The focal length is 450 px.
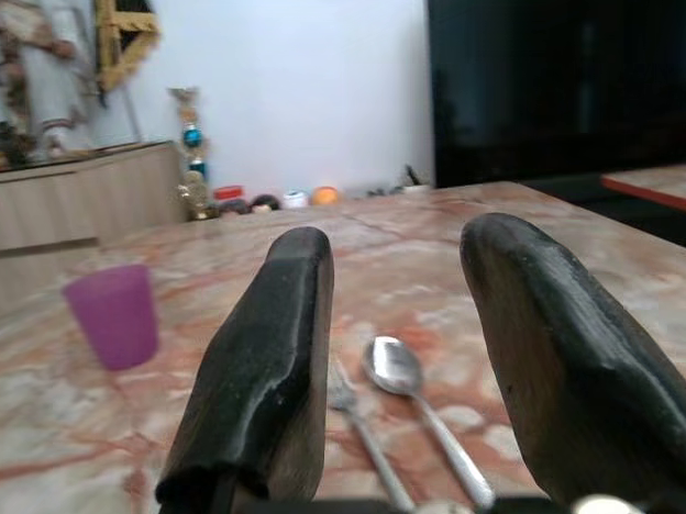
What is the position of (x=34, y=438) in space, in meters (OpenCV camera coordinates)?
(-0.221, 0.130, 0.313)

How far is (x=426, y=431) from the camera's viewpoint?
0.922 ft

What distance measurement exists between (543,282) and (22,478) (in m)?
0.344

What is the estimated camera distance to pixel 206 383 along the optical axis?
62 millimetres

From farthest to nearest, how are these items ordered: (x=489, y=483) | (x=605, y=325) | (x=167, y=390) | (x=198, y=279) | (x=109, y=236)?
(x=109, y=236) > (x=198, y=279) > (x=167, y=390) > (x=489, y=483) > (x=605, y=325)

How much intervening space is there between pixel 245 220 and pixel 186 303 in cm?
39.7

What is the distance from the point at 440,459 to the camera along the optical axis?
0.258 m

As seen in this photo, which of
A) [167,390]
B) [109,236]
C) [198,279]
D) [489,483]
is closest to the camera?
[489,483]

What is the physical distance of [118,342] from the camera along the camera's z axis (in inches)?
15.38

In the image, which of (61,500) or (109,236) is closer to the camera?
(61,500)

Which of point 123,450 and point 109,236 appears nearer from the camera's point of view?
point 123,450

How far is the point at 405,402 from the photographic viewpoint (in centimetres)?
31.0

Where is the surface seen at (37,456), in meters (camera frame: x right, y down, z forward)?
(-0.207, 0.135, 0.295)

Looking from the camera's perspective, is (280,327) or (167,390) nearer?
(280,327)

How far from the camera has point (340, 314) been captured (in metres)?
0.448

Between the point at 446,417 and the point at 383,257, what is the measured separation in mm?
334

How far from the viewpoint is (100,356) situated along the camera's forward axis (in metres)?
0.394

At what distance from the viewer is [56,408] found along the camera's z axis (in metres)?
0.346

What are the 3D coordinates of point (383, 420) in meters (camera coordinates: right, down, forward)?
(0.026, 0.109, 0.294)

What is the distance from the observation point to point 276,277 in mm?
73

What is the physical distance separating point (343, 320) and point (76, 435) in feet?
0.778

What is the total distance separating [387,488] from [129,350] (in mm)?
268

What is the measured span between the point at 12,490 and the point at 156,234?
2.052ft
